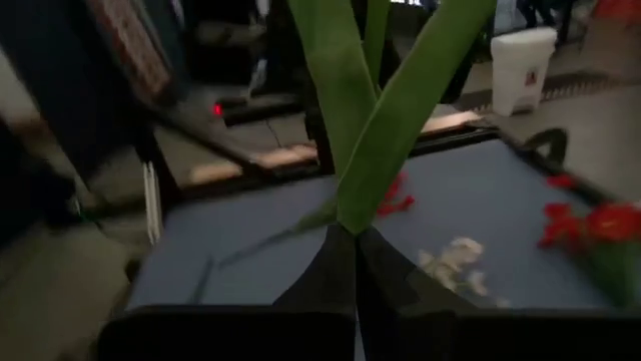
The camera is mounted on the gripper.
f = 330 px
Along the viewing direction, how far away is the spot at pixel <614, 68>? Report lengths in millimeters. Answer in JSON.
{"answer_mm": 3185}
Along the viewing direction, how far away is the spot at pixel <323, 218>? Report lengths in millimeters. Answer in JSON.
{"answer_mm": 581}
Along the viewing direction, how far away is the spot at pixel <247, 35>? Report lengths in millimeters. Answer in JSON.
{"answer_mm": 190}
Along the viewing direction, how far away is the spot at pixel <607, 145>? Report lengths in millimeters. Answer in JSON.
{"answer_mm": 2094}
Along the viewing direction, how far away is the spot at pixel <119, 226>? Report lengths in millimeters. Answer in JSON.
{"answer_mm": 690}
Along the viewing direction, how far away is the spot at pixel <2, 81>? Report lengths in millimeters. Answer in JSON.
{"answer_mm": 3300}
